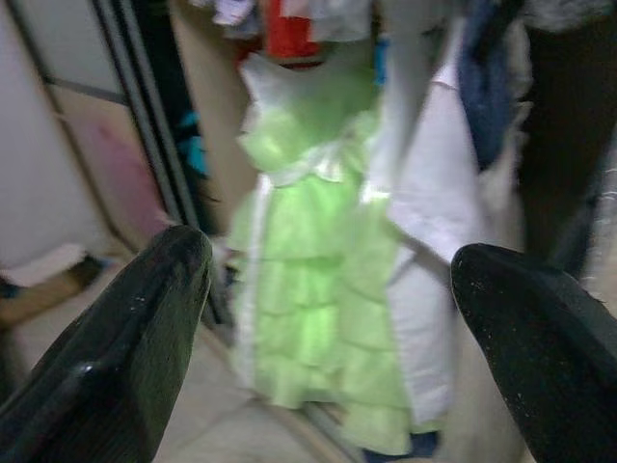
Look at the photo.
Q1. How distant is the dress seen at (318,279) from point (247,147)? I need it in centimetres.
A1. From point (247,147) to the dress seen at (318,279) it is 25.7 centimeters.

Q2. farther from camera: point (304,50) or point (261,82)?
A2. Between point (261,82) and point (304,50), the one that lies farther from the camera is point (261,82).

Q3. For this image, determine the depth of point (247,147). I need it in centimetres.
A3. Point (247,147) lies at roughly 65.3 centimeters from the camera.

Q4. which one closer to camera, the dress seen at (318,279) or point (360,18)?
A4. Comparing the dress seen at (318,279) with point (360,18), the nearer to the camera is point (360,18).

Q5. What's the distance from my viewpoint to point (258,98)? I need it in centimetres.
A5. Point (258,98) sits 64.7 centimeters from the camera.

Q6. Give me the range from the camera to point (257,167). I need it in centimetres.
A6. The camera is separated from point (257,167) by 67.7 centimeters.

